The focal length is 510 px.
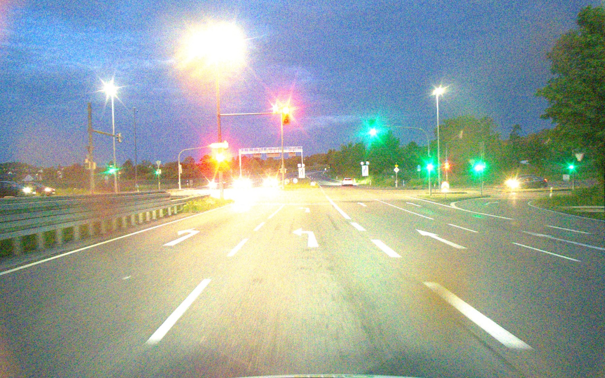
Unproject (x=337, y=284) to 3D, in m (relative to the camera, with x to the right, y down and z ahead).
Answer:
(0.45, 1.43, 7.74)

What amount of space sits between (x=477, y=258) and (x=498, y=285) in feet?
9.57

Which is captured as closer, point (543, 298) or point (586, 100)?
point (543, 298)

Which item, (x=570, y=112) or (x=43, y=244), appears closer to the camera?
(x=43, y=244)

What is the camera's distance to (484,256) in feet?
35.8

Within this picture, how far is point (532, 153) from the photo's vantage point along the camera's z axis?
73.8 metres

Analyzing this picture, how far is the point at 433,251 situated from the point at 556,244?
3.83m

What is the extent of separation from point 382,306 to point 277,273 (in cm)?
259

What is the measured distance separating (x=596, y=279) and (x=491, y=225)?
10.9 m

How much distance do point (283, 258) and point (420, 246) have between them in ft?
12.8

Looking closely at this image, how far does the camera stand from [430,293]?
718 centimetres

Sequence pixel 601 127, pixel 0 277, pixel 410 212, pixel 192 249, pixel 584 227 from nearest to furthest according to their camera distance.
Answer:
1. pixel 0 277
2. pixel 192 249
3. pixel 584 227
4. pixel 410 212
5. pixel 601 127

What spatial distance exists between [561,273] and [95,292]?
302 inches

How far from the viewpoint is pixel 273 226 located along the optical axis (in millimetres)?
17990

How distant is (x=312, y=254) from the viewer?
36.6 ft

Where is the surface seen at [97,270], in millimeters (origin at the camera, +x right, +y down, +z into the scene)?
(-3617, 1396, 8779)

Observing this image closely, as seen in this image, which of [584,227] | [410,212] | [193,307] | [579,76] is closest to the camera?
[193,307]

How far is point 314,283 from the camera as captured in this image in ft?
25.8

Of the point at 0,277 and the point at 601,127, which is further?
the point at 601,127

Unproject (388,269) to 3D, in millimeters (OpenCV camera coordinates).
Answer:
(1467, 1444, 9232)

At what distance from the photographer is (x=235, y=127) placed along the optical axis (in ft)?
125

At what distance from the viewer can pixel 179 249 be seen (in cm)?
1168

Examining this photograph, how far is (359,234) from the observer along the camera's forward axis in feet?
51.0
